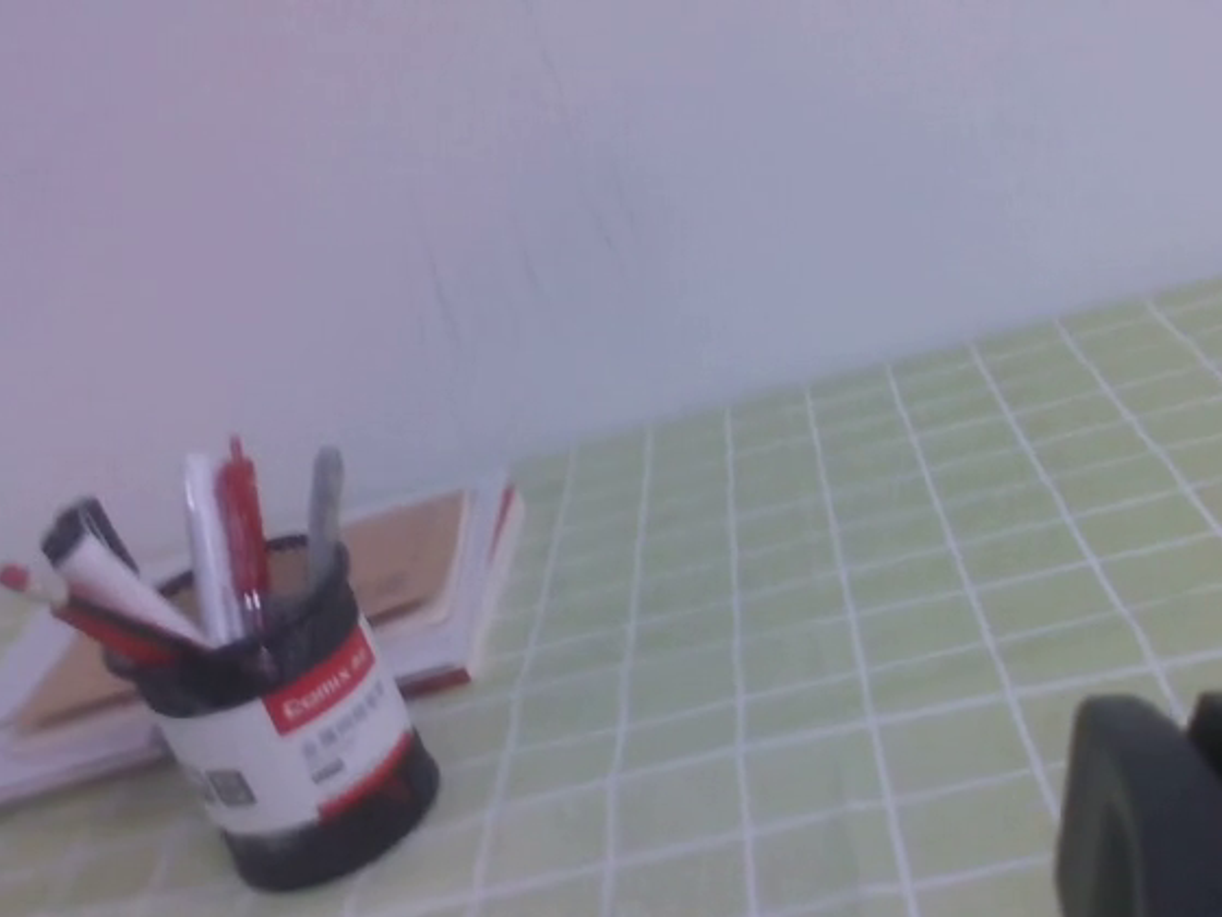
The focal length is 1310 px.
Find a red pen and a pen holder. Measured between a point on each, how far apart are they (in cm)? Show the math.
Red pen: at (236, 490), depth ≈ 49.6 cm
Pen holder: at (284, 725), depth ≈ 44.9 cm
Offset across the image ≈ 8.8 cm
Depth offset = 49.6 − 44.9 = 4.7 cm
Total distance = √(offset across the image² + depth offset²) = √(8.8² + 4.7²) = 10.0 cm
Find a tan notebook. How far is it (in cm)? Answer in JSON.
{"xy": [406, 546], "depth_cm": 64.9}
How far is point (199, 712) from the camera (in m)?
0.446
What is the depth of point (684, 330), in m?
0.748
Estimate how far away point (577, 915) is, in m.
0.413
